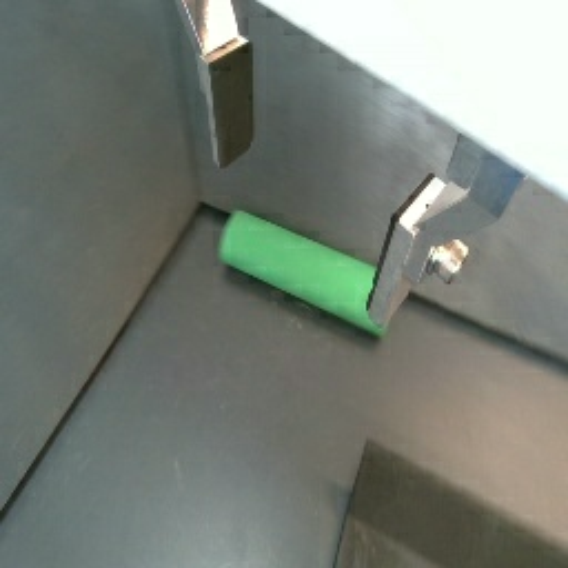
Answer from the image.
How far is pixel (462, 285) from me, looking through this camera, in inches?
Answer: 11.4
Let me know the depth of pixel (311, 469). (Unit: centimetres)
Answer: 24.5
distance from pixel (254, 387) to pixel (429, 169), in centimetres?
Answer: 19.8
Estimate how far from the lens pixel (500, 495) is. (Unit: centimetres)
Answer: 23.5
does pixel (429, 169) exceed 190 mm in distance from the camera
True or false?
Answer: True.
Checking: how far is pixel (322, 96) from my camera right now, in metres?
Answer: 0.313
